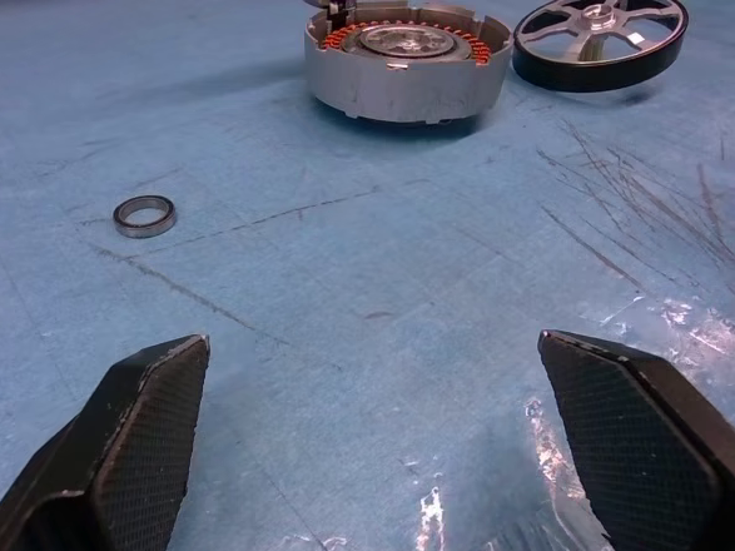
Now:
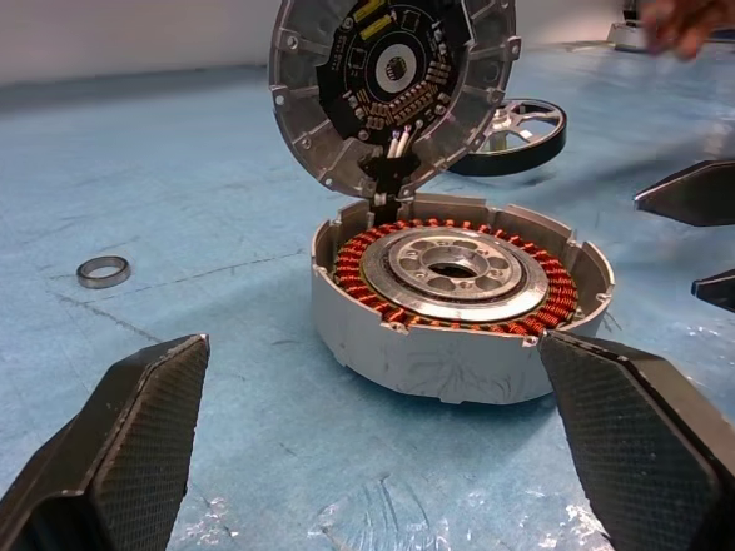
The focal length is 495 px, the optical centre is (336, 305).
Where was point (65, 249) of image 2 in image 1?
[94, 185]
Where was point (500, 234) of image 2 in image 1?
moved
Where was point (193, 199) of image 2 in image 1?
[237, 118]
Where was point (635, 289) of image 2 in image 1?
out of view
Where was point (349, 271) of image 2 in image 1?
moved
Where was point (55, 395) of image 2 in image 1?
hidden
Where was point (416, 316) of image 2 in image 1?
moved
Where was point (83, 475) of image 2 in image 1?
on the gripper
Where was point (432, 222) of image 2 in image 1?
moved
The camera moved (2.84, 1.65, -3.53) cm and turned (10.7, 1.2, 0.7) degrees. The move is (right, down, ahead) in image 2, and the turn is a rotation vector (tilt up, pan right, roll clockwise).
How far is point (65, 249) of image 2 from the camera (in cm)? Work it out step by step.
Same point in image 1: (94, 185)
Lens distortion: small
Corrected for the turn = (94, 185) rotated by (-10.7, -1.2, -0.7) degrees = (87, 282)
Parallax in y = 282 − 249 = 33 px
Pixels from centre = 282 − 305 = -23 px
Depth = (focal length × move down − pixels from centre × move ahead) / parallax = (495 × 1.65 − (-23) × (-3.53)) / 33 = (816.75 − 81.19) / 33 = 735.56 / 33 = 22.3 cm
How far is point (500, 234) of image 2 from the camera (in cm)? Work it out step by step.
Same point in image 1: it moved, so can't triangulate
Estimated depth ≈ 18.7 cm
